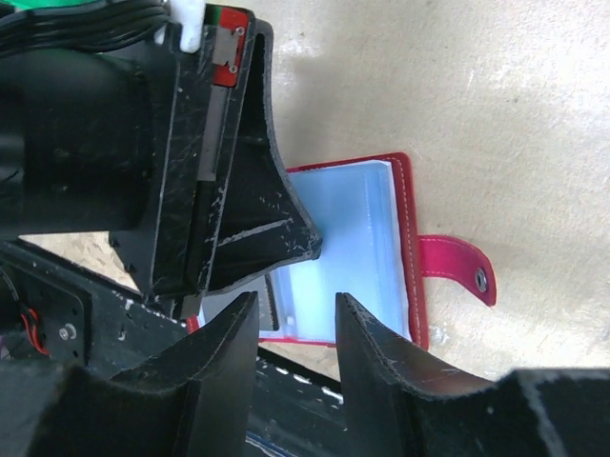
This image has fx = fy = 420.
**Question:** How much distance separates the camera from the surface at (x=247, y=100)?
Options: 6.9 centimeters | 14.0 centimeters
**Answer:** 14.0 centimeters

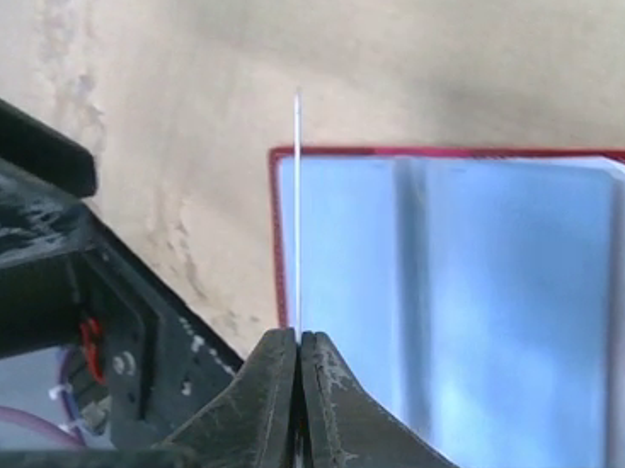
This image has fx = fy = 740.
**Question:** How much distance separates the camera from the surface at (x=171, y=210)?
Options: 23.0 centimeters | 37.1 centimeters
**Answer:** 37.1 centimeters

